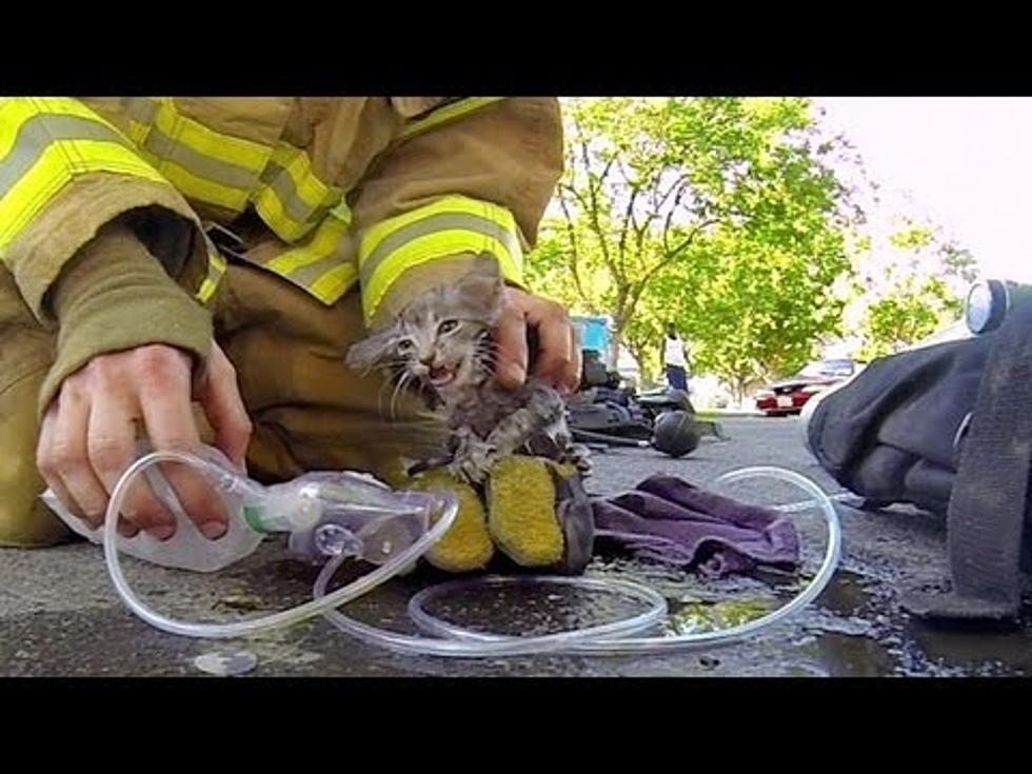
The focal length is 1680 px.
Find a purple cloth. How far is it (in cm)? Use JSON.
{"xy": [695, 529], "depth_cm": 98.7}
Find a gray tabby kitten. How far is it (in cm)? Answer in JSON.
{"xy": [468, 374], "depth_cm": 100.5}
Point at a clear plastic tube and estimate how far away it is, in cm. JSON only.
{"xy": [461, 635], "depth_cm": 77.6}
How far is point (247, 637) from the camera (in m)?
0.779
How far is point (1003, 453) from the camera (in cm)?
83.3
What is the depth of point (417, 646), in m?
0.768
